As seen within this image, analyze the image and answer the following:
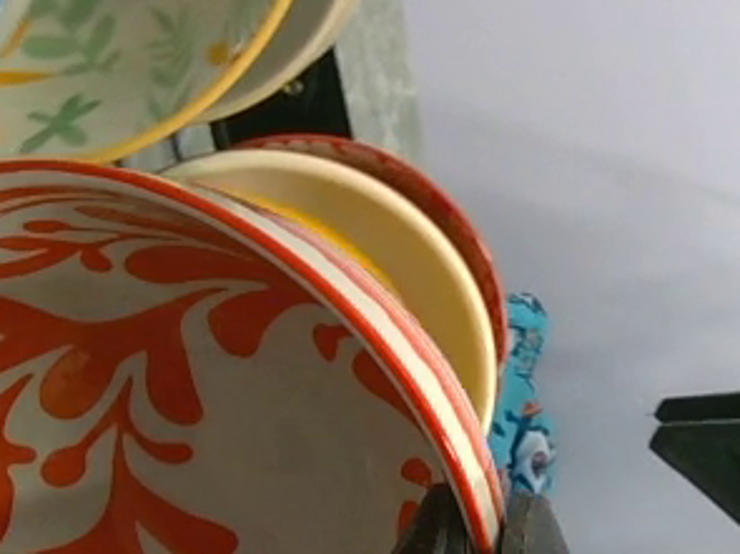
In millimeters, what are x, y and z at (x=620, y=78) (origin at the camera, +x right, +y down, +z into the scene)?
(181, -143, 708)

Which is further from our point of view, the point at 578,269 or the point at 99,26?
the point at 578,269

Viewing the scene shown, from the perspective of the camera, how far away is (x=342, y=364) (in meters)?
0.168

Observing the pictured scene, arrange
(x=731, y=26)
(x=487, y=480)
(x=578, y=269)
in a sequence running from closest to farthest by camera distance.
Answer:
(x=487, y=480) → (x=731, y=26) → (x=578, y=269)

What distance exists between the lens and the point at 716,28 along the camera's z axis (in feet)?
2.246

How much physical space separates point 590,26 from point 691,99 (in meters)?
0.088

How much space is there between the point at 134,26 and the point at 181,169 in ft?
0.136

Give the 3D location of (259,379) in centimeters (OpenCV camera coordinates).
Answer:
(-1.9, 1.9, 17.8)

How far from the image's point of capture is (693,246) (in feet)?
2.324

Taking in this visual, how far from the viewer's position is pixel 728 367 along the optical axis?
2.337 feet

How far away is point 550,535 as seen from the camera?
0.382ft

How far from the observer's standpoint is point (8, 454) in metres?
0.183

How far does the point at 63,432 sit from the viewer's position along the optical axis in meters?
0.186

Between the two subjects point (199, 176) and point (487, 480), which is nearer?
point (487, 480)

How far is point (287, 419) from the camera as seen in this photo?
0.178 metres

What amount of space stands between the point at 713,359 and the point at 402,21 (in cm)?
33.3

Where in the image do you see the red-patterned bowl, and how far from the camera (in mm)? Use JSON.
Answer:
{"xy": [116, 465], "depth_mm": 189}

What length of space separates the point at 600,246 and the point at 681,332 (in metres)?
0.089
